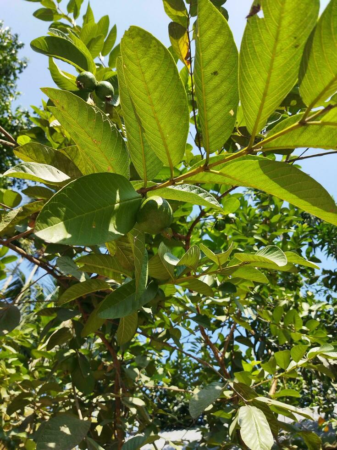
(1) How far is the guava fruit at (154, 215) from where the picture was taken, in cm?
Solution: 47.5 cm
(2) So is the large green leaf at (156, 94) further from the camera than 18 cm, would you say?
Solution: Yes
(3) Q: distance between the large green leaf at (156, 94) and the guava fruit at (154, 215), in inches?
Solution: 4.1 in
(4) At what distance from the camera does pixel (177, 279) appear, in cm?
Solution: 66.4 cm
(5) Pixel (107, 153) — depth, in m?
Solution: 0.494 m
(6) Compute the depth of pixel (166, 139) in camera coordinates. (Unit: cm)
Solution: 46.6 cm
